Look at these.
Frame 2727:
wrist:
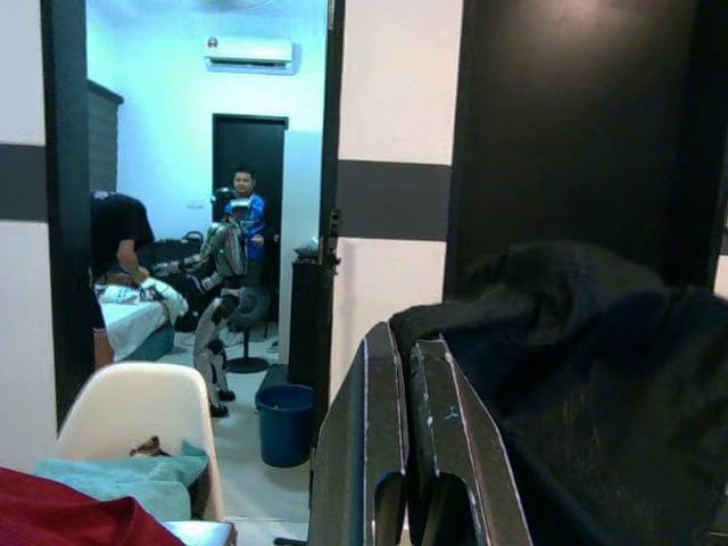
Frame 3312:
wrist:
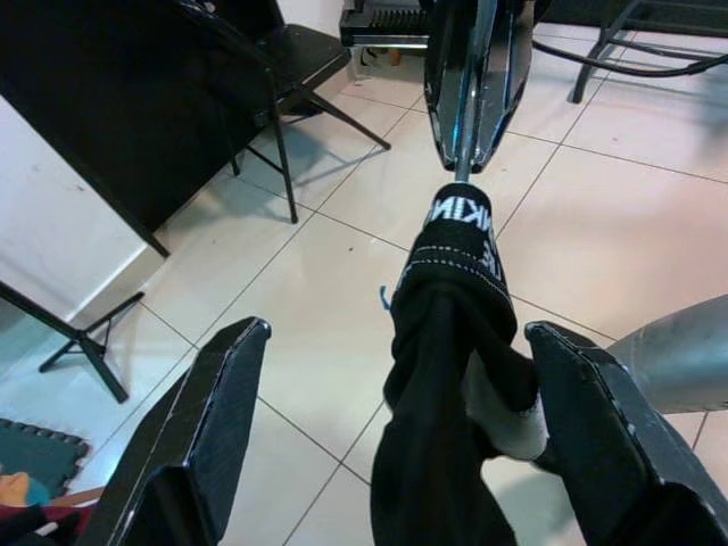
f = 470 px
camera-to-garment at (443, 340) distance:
0.128 m
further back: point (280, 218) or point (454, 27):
point (280, 218)
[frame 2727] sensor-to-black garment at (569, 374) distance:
0.121 m
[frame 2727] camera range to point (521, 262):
0.143 m
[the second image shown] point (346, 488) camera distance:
0.955 m
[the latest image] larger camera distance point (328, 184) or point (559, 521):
point (328, 184)
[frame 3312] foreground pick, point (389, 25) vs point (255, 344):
point (255, 344)
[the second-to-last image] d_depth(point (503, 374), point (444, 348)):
0.032 m
